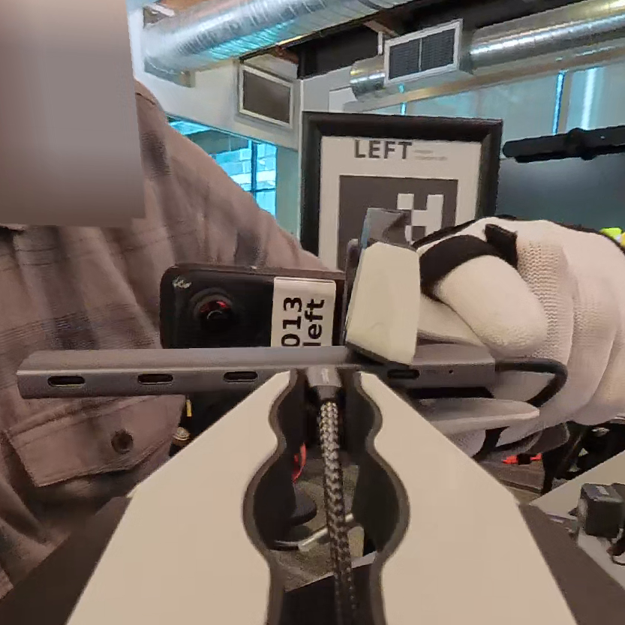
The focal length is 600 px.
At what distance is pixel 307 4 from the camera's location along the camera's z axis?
4.45 meters

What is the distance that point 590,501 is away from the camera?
0.83m

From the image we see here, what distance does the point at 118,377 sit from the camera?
153 millimetres

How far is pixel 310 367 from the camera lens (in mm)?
156

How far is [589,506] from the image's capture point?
831 millimetres

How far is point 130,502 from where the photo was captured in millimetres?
89

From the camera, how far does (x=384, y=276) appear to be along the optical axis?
170 millimetres

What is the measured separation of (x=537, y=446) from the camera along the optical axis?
0.28 metres
